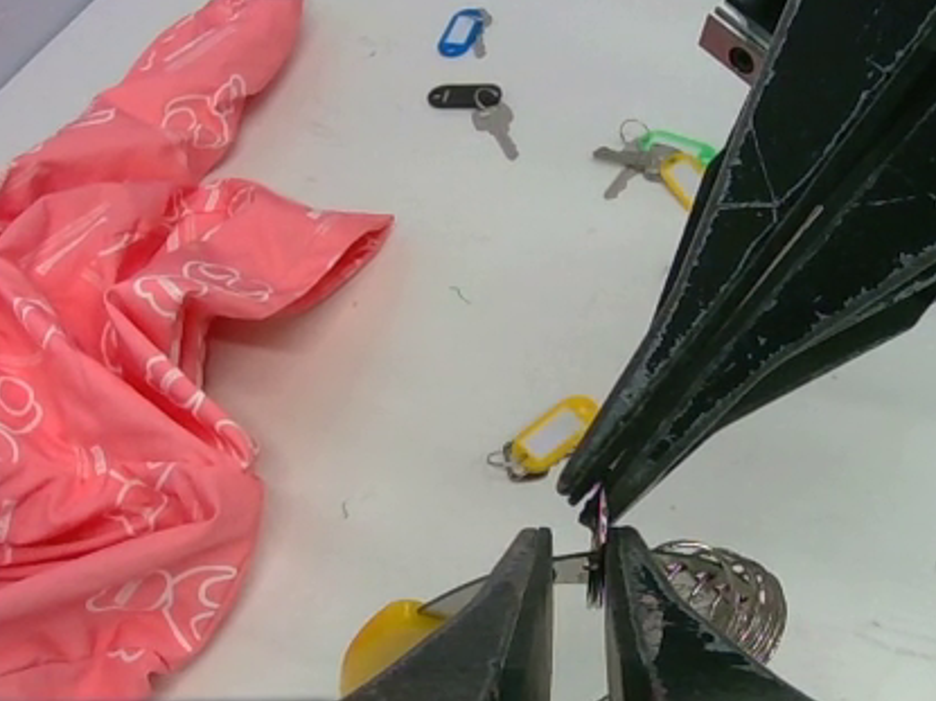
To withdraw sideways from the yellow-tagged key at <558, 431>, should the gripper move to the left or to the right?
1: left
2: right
2
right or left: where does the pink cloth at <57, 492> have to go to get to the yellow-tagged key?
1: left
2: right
2
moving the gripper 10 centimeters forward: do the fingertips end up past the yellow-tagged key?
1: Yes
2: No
2
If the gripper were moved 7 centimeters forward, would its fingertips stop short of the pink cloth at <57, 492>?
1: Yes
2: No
1
